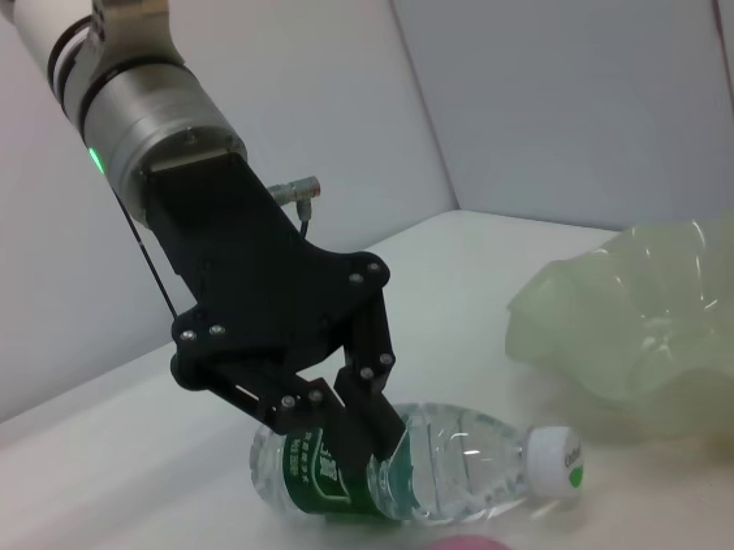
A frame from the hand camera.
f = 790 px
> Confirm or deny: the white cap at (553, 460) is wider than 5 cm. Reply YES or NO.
NO
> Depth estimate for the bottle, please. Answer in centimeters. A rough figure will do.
38 cm
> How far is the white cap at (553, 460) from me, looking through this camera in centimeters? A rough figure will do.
36 cm
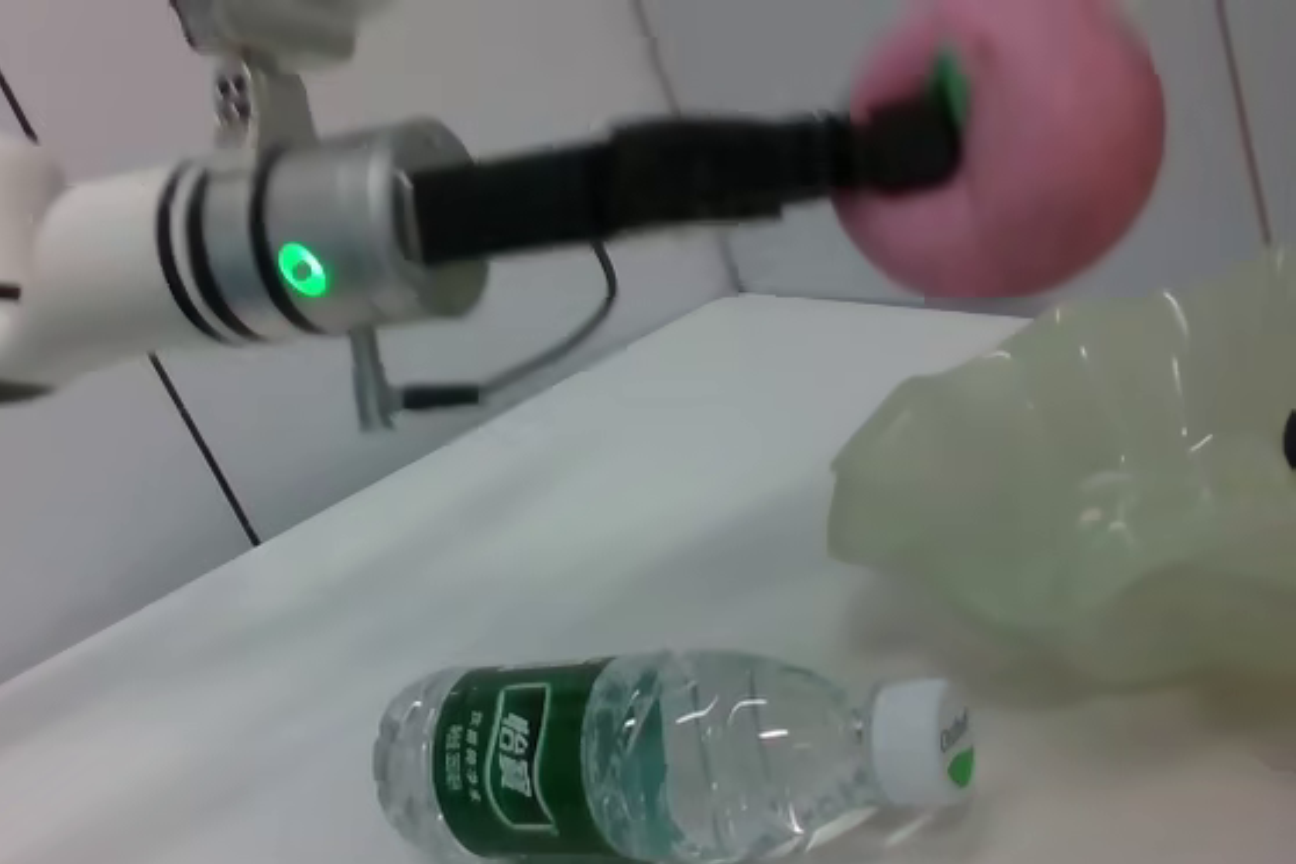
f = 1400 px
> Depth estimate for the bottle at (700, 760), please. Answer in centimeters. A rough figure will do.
38 cm
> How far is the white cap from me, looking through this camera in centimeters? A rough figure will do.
35 cm
